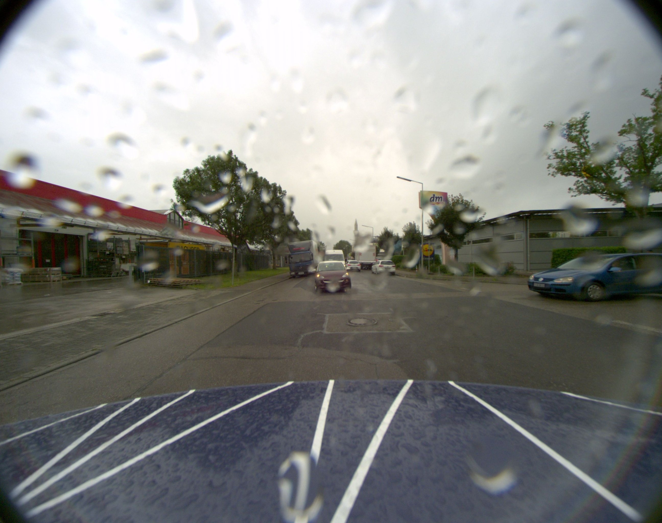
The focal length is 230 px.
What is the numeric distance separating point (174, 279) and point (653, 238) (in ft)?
123

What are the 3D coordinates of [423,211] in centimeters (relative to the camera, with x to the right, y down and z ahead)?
(830, -484, 2124)

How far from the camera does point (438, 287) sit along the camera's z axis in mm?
11845

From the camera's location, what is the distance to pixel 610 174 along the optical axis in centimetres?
1124

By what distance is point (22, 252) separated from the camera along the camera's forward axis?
1871 cm

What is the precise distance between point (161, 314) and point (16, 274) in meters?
18.5

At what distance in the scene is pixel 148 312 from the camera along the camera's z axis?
26.1ft

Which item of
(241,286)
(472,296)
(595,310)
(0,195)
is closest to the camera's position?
(595,310)

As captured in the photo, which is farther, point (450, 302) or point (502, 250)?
point (502, 250)

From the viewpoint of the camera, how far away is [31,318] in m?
6.87

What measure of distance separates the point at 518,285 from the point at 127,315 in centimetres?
1740

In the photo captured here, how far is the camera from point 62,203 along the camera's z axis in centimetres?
2245

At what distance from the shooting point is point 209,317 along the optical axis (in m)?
7.30

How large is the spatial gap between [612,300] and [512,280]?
21.5 feet

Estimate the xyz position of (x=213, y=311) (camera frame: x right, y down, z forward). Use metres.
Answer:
(-4.25, 1.70, 8.29)

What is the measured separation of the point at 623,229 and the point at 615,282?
66.4 ft

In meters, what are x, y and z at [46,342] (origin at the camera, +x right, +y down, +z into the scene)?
(-6.16, 1.69, 5.01)

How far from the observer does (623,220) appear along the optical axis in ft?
63.3

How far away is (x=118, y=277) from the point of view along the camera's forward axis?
2434 centimetres

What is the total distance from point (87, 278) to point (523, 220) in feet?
138

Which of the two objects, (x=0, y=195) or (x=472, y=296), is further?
(x=0, y=195)

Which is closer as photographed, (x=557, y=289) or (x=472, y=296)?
(x=557, y=289)

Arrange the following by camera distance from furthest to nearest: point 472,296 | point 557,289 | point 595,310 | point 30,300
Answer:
point 30,300 > point 472,296 > point 557,289 > point 595,310
